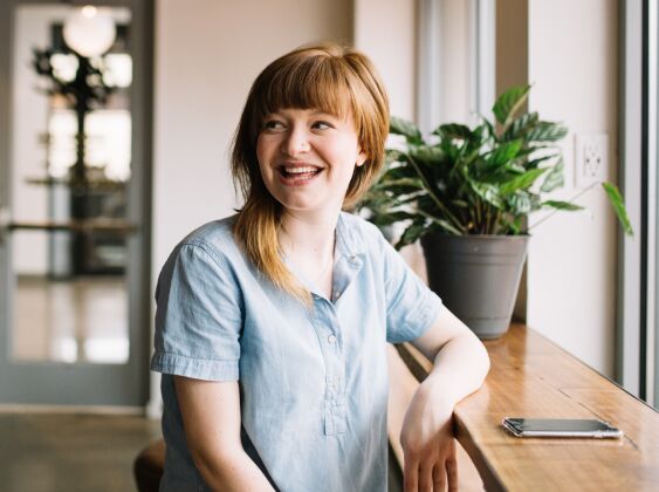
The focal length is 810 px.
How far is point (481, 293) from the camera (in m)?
1.653
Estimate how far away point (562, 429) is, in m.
1.045
